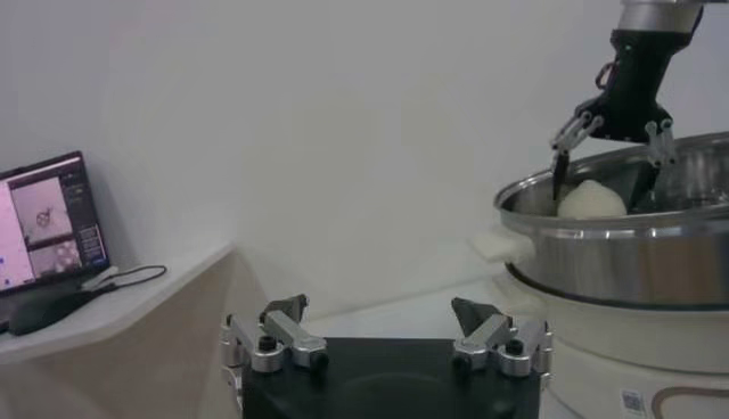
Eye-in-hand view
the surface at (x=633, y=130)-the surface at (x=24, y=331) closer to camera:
The surface at (x=633, y=130)
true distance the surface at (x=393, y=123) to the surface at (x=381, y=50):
5 inches
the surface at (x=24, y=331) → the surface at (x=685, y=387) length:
29 inches
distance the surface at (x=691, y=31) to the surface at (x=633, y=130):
4 inches
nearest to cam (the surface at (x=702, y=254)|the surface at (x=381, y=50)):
The surface at (x=702, y=254)
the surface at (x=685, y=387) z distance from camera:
11 inches
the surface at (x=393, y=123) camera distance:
28 inches
